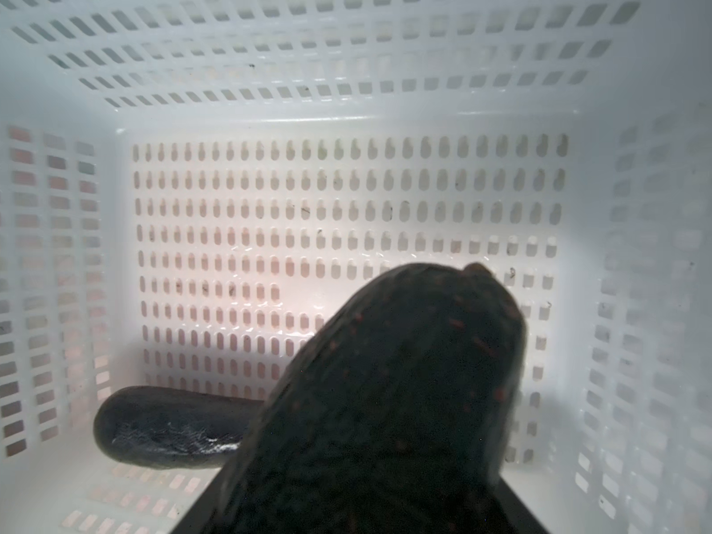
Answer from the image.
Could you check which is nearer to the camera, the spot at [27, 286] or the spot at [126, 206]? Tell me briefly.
The spot at [27, 286].
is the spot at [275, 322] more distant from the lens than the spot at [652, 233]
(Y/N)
Y
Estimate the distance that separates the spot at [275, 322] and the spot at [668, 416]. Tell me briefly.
Around 19.2 cm, point to point.
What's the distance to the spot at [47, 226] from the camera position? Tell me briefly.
Close to 16.4 cm.
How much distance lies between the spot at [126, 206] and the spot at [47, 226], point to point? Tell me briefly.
Looks like 4.4 cm.
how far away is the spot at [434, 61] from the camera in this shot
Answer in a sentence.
That's 13.8 cm.
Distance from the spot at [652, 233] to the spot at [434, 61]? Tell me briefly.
~11.3 cm
